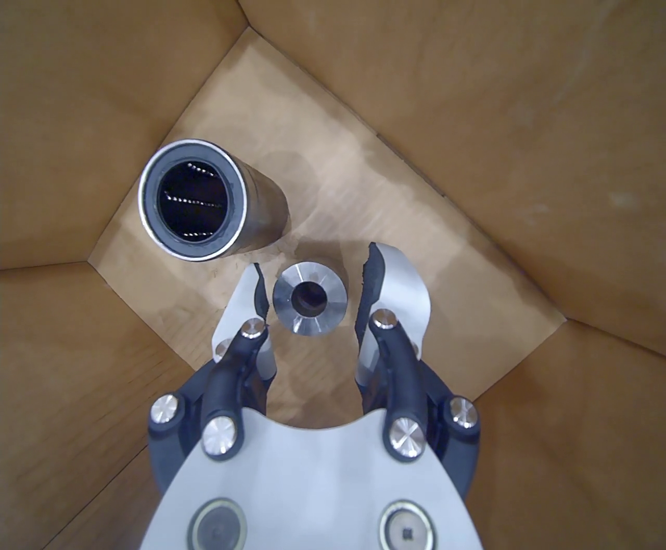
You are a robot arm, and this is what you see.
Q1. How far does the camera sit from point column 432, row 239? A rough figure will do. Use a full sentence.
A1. The range from the camera to point column 432, row 239 is 156 mm.

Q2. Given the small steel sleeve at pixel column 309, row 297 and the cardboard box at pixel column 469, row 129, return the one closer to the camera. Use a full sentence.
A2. Checking the small steel sleeve at pixel column 309, row 297 against the cardboard box at pixel column 469, row 129, the one with less depth is the cardboard box.

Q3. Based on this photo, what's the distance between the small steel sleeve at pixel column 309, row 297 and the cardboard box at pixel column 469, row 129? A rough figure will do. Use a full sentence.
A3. The vector from the small steel sleeve at pixel column 309, row 297 to the cardboard box at pixel column 469, row 129 has a length of 96 mm.

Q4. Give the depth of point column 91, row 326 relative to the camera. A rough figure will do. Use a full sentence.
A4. The distance between the lens and point column 91, row 326 is 157 mm.

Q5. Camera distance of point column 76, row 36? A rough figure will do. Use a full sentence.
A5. Along the camera's viewing axis, point column 76, row 36 is 93 mm out.

